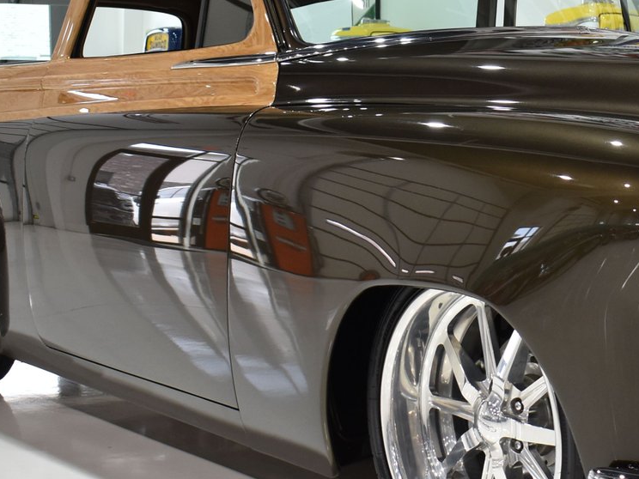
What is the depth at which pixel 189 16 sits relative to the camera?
3459mm

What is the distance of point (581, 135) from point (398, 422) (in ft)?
2.38

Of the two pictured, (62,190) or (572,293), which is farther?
(62,190)

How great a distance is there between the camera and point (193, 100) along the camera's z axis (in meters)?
3.31

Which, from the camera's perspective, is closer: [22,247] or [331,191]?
[331,191]

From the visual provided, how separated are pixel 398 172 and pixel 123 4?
1.45 m

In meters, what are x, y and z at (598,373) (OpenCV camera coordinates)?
(0.45, 0.22, 2.19)

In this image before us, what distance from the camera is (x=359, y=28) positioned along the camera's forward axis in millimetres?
3198

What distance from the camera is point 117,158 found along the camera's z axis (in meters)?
3.47

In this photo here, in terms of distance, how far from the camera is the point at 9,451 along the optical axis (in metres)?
4.03

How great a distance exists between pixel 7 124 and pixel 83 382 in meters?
0.83

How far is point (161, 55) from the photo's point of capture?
3497 millimetres

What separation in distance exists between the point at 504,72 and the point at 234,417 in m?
0.97

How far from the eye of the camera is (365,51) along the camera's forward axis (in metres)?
3.06

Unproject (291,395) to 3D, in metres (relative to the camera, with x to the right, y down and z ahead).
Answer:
(-0.06, 0.32, 2.90)

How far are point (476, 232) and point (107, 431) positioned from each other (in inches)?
83.3

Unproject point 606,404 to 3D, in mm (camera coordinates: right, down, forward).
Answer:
(459, 266, 2183)

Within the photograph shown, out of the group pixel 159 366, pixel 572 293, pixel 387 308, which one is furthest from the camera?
pixel 159 366

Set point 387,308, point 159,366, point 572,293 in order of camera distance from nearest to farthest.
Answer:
point 572,293 < point 387,308 < point 159,366

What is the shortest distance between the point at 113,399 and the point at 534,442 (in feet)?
8.10

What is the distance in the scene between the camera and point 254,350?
298 centimetres

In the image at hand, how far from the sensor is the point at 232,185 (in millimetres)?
3029

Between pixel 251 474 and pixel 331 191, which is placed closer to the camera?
pixel 331 191
